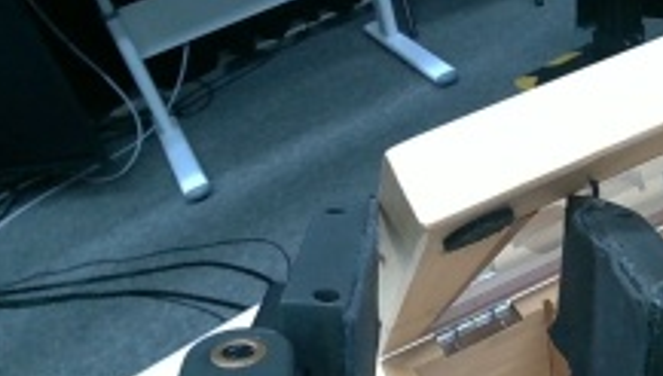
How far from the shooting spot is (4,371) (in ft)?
4.661

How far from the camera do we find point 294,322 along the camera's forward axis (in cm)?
7.6

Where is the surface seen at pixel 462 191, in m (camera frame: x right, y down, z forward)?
(0.019, 0.000, 0.092)

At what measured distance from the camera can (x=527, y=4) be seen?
216.4 centimetres

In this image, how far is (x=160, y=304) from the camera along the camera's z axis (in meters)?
1.454

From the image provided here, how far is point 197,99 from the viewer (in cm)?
217.9

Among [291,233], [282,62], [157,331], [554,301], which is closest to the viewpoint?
[554,301]

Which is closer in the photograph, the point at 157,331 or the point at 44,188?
the point at 157,331

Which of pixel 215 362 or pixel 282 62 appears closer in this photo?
pixel 215 362

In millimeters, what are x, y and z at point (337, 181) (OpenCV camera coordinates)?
(20, -13, 1640)

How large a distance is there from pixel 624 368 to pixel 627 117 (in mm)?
38

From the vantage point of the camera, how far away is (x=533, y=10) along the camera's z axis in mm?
2124

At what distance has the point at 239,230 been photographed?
5.209 ft

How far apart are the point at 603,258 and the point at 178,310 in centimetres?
140.9

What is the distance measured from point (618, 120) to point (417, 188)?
31 mm

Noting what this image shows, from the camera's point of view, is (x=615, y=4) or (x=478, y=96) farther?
(x=478, y=96)

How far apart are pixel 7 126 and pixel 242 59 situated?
0.813m

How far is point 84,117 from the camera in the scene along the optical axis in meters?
1.778

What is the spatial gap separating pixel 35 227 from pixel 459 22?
140.3 centimetres

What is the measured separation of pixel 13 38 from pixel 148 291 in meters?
0.675

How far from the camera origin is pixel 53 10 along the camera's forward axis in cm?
193.4

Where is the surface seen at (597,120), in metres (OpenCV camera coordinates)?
(0.039, -0.010, 0.094)

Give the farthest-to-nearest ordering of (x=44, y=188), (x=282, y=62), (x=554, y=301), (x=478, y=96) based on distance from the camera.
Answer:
(x=282, y=62) > (x=44, y=188) > (x=478, y=96) > (x=554, y=301)
